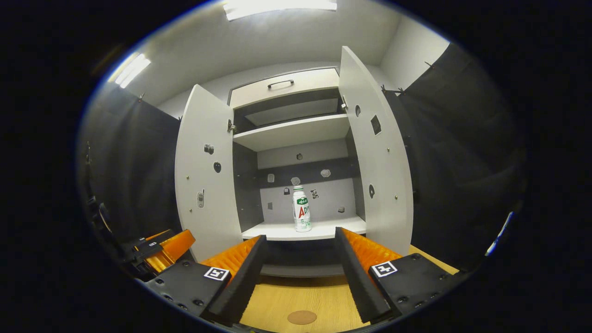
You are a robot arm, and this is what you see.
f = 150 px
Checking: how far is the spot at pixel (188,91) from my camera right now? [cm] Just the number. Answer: 175.5
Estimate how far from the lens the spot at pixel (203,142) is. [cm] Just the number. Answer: 38.1
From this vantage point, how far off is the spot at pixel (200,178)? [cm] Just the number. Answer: 35.4
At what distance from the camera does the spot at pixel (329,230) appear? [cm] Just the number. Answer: 50.4
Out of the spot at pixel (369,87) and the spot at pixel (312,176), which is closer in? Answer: spot at pixel (369,87)
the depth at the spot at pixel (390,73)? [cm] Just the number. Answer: 133.3
